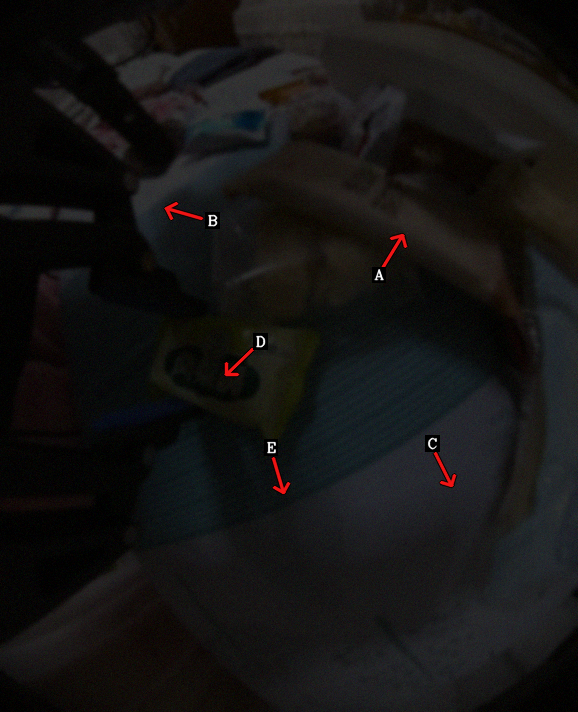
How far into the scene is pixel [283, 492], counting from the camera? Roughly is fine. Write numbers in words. One hundred twenty-eight millimetres.
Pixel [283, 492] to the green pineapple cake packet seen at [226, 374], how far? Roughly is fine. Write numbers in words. Sixty-nine millimetres.
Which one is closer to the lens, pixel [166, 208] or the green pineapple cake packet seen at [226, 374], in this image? The green pineapple cake packet seen at [226, 374].
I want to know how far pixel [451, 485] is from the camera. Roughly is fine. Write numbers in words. One hundred five millimetres.
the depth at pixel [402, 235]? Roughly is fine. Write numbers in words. Ninety-one millimetres.
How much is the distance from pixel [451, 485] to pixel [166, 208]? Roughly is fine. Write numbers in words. Two hundred eighty millimetres.
